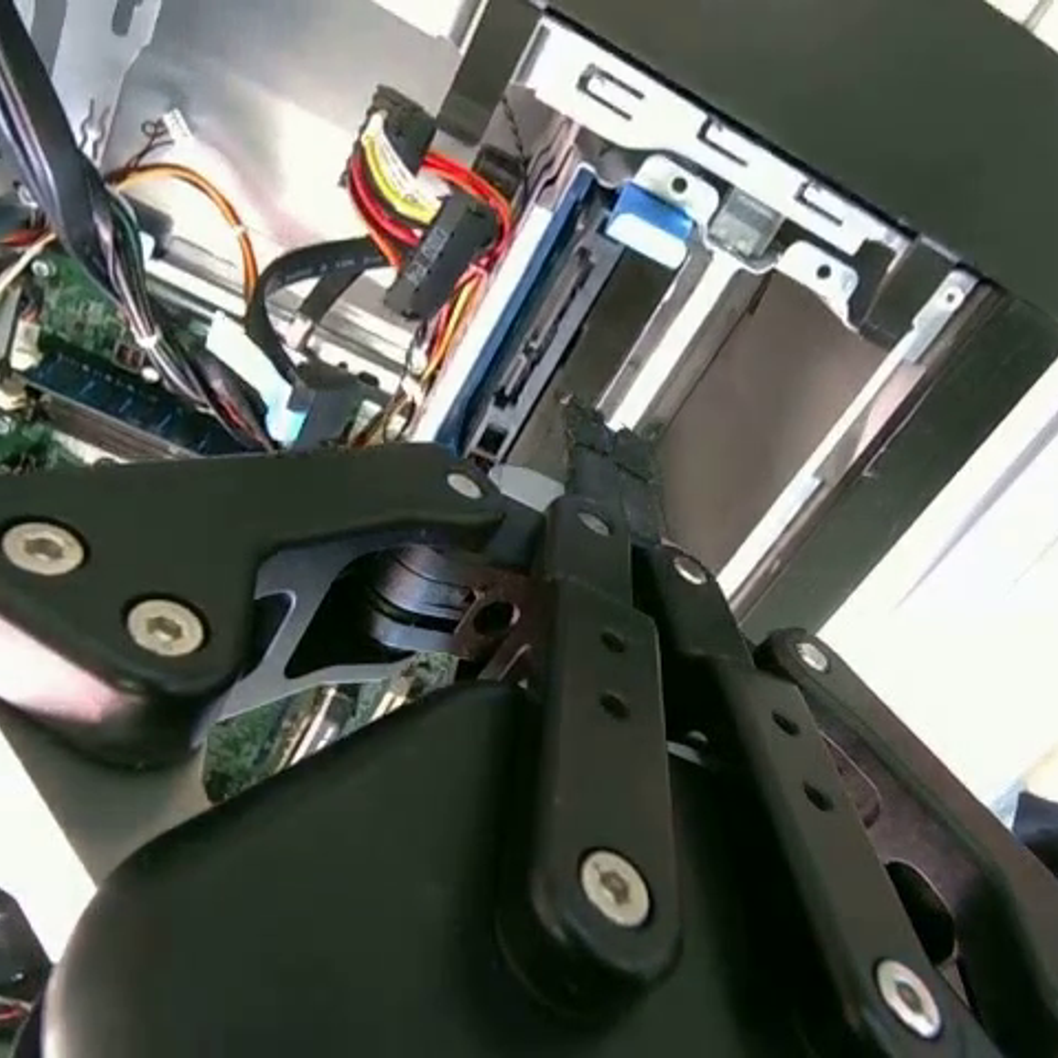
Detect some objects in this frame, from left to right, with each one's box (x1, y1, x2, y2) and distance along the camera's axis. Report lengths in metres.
1. green circuit board: [33, 253, 207, 370], 0.331 m
2. black cable bundle: [245, 238, 388, 384], 0.213 m
3. black power connector: [355, 86, 436, 174], 0.188 m
4. black power connector: [386, 192, 498, 320], 0.151 m
5. blue plastic latch: [604, 185, 694, 269], 0.172 m

